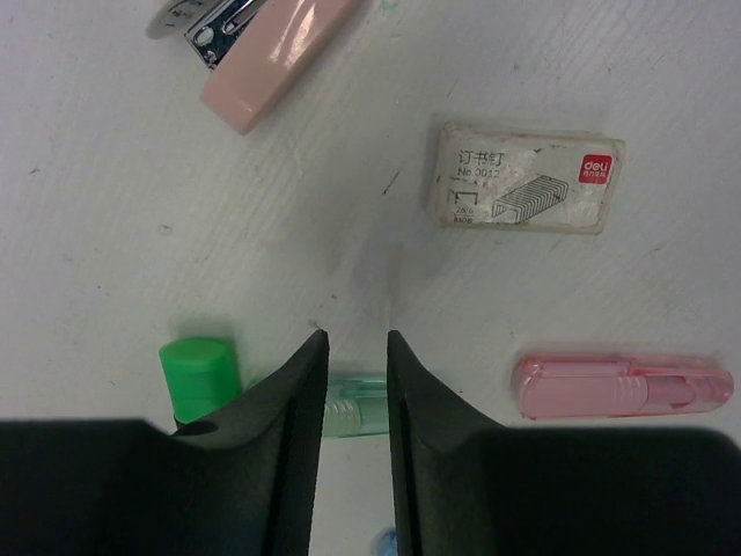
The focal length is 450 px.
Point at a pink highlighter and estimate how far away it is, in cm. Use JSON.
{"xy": [624, 386], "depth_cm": 17.5}
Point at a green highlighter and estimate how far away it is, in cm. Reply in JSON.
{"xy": [347, 404], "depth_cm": 18.1}
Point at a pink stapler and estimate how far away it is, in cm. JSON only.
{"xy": [272, 52], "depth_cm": 11.7}
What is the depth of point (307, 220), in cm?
15.9
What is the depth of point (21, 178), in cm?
15.4
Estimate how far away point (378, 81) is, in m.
0.139
